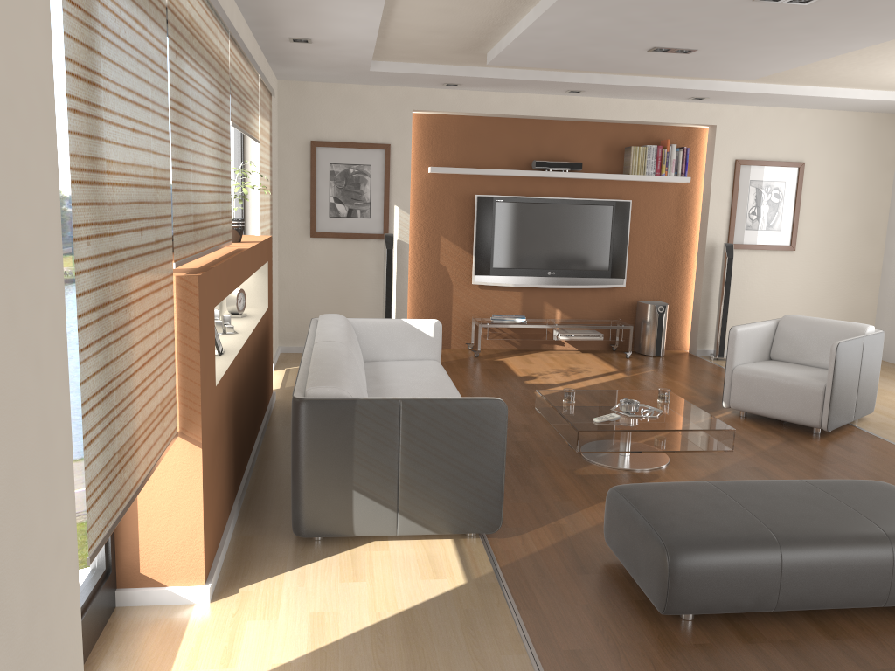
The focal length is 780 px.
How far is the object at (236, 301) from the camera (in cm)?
480.1
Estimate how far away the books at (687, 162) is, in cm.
780.2
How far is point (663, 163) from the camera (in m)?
7.740
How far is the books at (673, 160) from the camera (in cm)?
777.4
